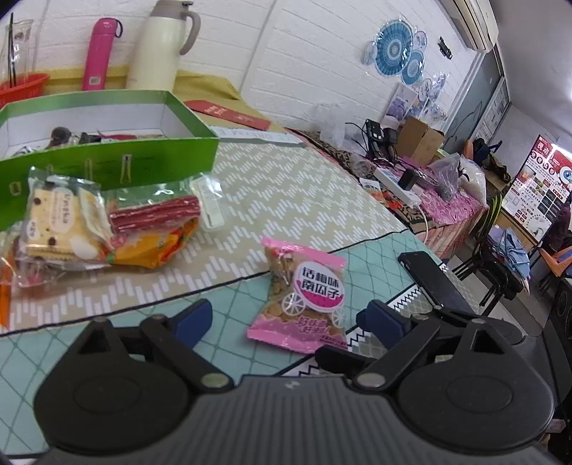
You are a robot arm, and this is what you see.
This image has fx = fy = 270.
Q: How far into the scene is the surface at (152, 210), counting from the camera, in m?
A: It's about 0.186 meters away.
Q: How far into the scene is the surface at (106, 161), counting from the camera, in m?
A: It's about 0.176 meters away.
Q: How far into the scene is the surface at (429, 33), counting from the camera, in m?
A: It's about 0.991 meters away.
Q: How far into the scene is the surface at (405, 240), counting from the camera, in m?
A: It's about 0.384 meters away.
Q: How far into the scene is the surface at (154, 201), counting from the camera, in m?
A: It's about 0.190 meters away.
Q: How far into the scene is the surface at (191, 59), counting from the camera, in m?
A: It's about 0.593 meters away.
